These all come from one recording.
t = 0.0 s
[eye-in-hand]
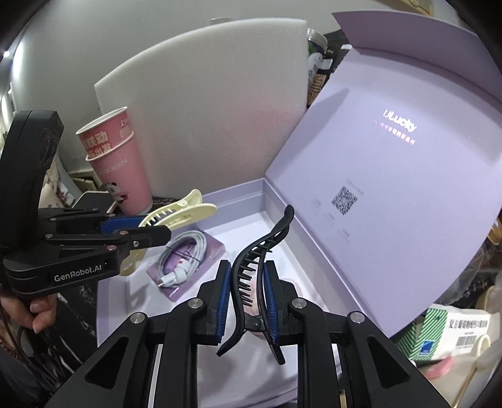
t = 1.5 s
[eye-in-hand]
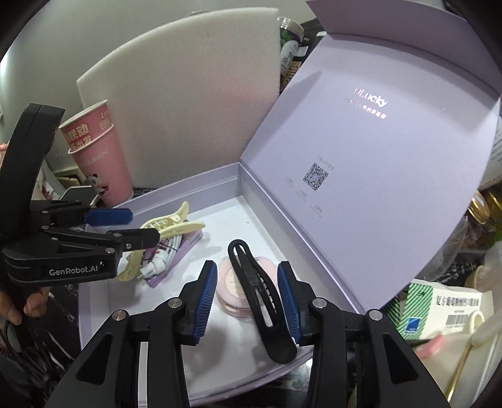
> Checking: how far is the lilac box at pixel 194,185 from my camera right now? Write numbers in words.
twenty-four centimetres
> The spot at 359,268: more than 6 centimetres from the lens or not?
yes
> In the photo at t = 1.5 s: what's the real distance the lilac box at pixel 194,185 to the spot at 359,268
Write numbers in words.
twenty centimetres
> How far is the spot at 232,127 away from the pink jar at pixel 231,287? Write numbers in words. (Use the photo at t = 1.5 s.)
eighteen centimetres
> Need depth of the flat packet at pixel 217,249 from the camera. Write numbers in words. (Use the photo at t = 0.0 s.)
twenty-two centimetres
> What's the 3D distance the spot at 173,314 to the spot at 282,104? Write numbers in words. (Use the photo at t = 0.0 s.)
twenty-two centimetres
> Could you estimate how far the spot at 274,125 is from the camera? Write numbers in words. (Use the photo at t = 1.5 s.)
twenty centimetres
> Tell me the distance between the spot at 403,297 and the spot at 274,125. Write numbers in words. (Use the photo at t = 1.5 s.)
twenty-one centimetres
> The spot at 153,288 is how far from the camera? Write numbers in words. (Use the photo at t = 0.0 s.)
twenty centimetres
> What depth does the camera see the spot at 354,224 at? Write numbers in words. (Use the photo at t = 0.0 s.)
fourteen centimetres
